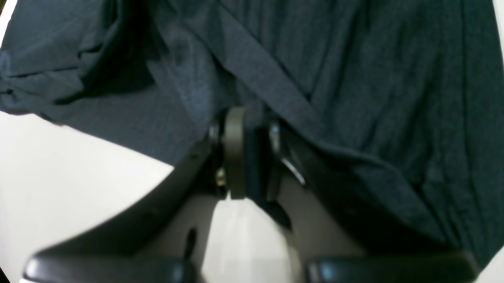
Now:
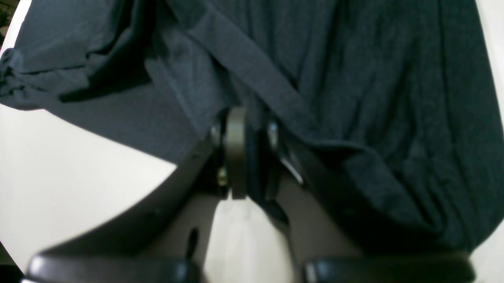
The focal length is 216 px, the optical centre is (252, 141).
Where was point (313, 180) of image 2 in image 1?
on the gripper
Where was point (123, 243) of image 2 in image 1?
on the gripper
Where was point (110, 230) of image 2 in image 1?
on the gripper
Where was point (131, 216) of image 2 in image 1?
on the gripper
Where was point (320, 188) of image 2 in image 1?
on the gripper
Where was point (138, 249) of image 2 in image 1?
on the gripper
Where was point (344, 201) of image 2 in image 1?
on the gripper
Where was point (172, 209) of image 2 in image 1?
on the gripper
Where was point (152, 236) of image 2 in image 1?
on the gripper
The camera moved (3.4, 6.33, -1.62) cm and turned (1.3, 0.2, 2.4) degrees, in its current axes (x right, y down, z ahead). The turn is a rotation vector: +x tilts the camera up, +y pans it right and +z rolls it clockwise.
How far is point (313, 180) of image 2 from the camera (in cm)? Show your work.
Same point in image 1: it moves with the camera, so can't triangulate
Depth by eye ≈ 6.8 cm
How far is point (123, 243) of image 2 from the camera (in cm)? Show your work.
Same point in image 1: it moves with the camera, so can't triangulate
Depth by eye ≈ 4.7 cm
